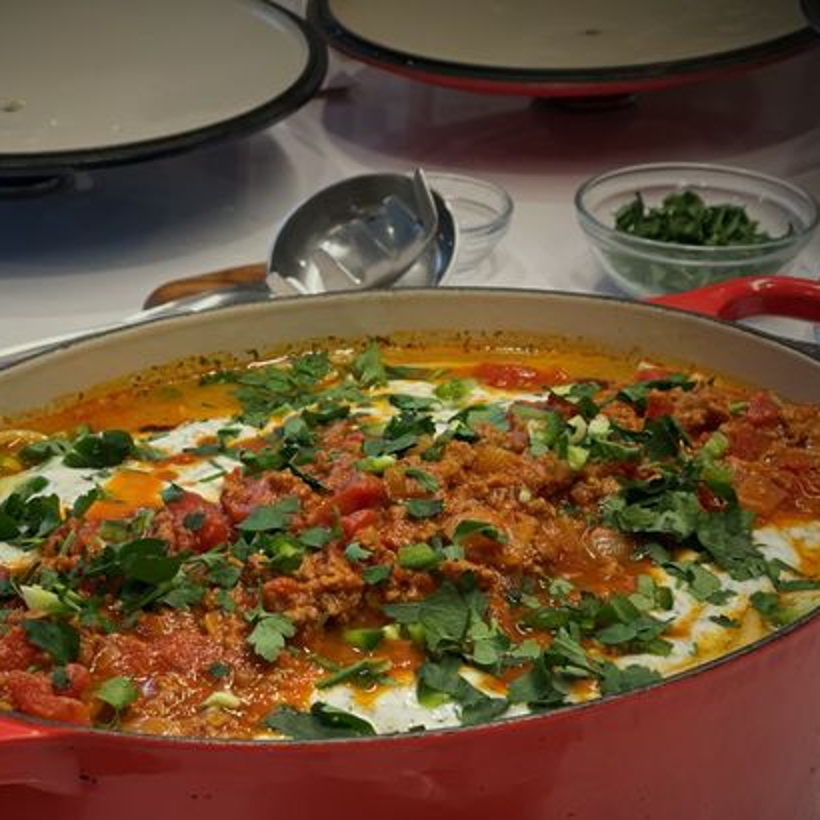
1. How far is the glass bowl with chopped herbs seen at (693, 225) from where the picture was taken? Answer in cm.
106.0 cm.
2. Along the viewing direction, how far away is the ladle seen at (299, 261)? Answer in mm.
1046 mm.
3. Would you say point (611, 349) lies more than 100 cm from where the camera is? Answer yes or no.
No.
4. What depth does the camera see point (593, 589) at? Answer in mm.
731 mm.
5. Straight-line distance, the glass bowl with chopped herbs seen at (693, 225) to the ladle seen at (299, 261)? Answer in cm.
16.3 cm.
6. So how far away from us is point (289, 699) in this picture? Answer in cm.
69.0 cm.
